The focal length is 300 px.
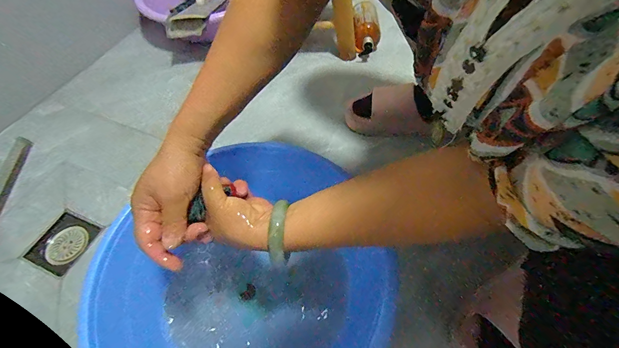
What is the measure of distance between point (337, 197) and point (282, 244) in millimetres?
76

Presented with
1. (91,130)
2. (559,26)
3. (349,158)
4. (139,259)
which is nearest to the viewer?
(559,26)

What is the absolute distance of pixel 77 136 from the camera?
68.5 cm

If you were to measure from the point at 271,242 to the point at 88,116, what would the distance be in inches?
26.95

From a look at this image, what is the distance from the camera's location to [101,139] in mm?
680

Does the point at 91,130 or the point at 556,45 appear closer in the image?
the point at 556,45

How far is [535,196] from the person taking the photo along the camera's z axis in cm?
17.7

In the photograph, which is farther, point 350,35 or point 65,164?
point 350,35

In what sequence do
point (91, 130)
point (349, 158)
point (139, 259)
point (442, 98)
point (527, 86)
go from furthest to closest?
point (91, 130) > point (349, 158) > point (139, 259) > point (442, 98) > point (527, 86)

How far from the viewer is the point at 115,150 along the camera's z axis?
2.181 feet

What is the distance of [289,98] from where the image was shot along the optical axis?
0.733 metres

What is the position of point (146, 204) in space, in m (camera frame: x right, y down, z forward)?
(-0.167, 0.031, 0.304)

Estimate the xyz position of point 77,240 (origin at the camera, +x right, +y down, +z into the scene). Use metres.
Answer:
(-0.439, 0.125, 0.562)

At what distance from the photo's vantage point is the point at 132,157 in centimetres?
66.1

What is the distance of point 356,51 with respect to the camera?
0.808 m

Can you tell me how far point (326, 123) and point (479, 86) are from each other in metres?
0.501

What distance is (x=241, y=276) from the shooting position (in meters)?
0.488

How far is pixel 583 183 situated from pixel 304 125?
0.578 meters

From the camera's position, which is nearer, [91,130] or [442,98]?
[442,98]

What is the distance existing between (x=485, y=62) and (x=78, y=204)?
715 mm

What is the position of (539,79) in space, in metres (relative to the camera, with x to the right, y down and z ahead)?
(0.129, -0.053, 0.167)

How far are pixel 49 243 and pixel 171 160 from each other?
44.1 cm

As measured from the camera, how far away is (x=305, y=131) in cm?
68.5
